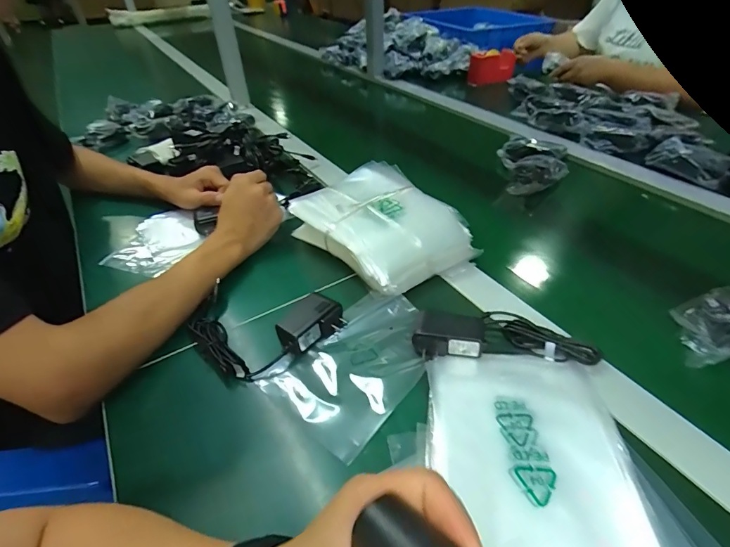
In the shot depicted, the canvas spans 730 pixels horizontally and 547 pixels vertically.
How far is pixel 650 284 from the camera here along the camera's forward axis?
27.74 inches

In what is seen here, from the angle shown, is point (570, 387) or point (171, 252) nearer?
point (570, 387)

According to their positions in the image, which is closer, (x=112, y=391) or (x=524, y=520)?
(x=524, y=520)

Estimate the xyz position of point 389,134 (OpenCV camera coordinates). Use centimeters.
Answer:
(9.6, -53.3, 152.3)

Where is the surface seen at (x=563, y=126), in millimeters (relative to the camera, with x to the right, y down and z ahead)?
(432, -319, 863)

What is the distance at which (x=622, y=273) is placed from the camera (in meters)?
0.74

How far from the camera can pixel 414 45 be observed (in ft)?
4.24

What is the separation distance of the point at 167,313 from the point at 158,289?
29mm

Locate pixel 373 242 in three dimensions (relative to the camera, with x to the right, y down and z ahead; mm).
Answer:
(11, -39, 508)

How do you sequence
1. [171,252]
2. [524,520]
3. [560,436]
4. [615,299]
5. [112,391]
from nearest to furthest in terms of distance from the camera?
[524,520] < [560,436] < [112,391] < [171,252] < [615,299]

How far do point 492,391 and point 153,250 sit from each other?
510mm

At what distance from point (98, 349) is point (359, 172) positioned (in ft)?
1.34

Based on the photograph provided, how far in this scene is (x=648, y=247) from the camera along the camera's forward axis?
0.70m

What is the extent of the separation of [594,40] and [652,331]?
3.372 ft

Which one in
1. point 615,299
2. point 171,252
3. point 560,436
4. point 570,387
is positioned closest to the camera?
point 560,436

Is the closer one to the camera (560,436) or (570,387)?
(560,436)

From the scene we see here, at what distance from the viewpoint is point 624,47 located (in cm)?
113.8

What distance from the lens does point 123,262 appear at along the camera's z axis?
0.57 meters

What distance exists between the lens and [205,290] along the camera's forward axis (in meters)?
0.48

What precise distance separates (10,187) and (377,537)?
61.8 centimetres

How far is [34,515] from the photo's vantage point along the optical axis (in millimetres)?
259

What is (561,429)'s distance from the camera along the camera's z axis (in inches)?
12.98

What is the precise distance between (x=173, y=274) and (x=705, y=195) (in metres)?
0.83
